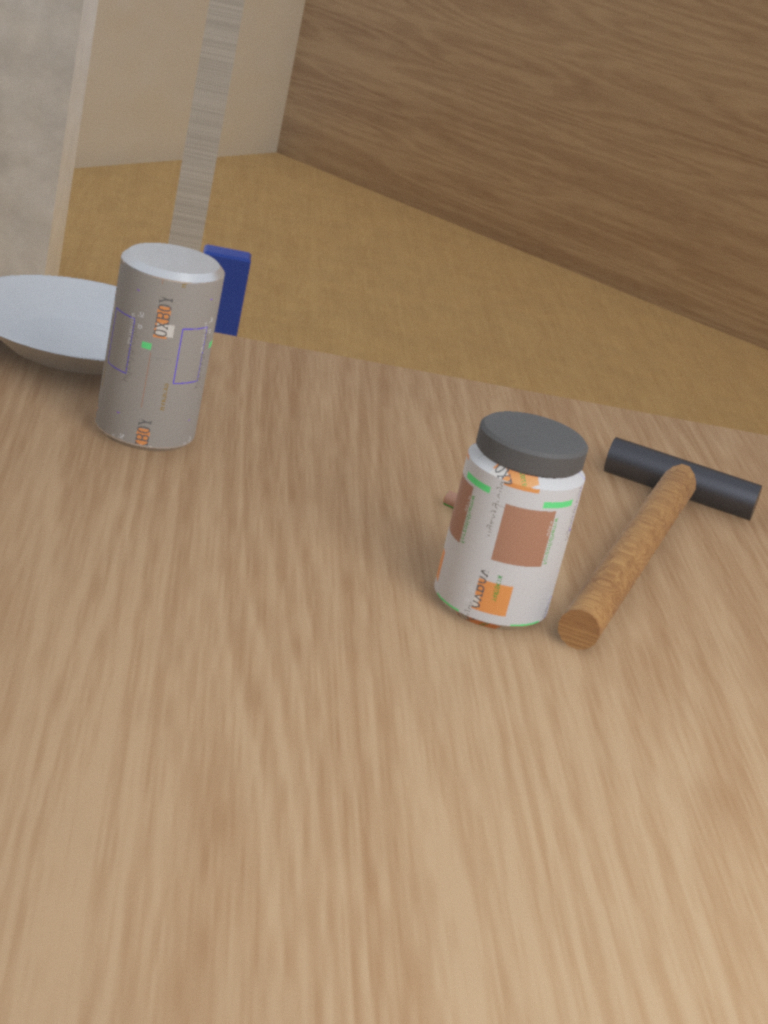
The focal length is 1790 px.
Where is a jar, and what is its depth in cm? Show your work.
Position in the image: (511, 520)
Edge pixels: (481, 625), (540, 416)
Size in the image = sqrt((540 - 481)^2 + (625 - 416)^2) = 217 px
Actual size ≈ 12.5 cm
Distance = focal length * actual size / size in the image = 1790 * 12.5 / 217 = 103.1 cm
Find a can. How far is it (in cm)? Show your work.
Position in the image: (158, 346)
Edge pixels: (142, 449), (176, 245)
Size in the image = sqrt((176 - 142)^2 + (449 - 245)^2) = 207 px
Actual size ≈ 13.3 cm
Distance = focal length * actual size / size in the image = 1790 * 13.3 / 207 = 115.0 cm
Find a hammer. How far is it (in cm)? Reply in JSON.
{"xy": [647, 529], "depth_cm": 115.5}
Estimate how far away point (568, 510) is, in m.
1.01
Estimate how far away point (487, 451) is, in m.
1.00
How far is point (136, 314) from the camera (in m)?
1.12
